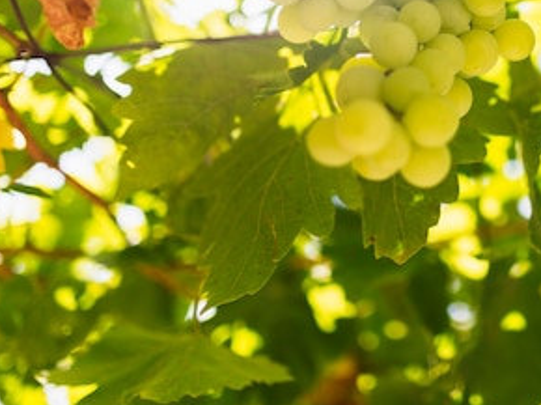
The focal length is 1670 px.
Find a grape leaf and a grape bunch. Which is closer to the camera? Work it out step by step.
Grape leaf: at (262, 208), depth ≈ 87.5 cm
Grape bunch: at (403, 6), depth ≈ 74.2 cm
Compare the depths: 74.2 < 87.5
Answer: grape bunch
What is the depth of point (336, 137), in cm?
65.9
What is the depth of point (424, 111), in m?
0.67
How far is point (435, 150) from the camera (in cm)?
68.1
